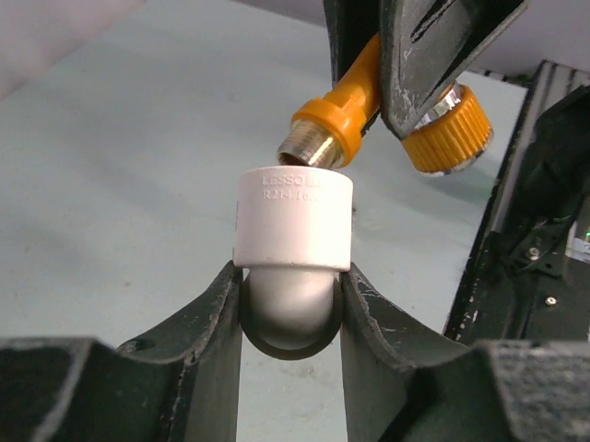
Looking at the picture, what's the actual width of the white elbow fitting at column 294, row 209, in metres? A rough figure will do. around 0.03 m
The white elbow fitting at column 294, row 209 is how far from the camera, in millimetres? around 112 mm
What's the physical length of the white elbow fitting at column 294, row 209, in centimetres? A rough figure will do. around 5 cm
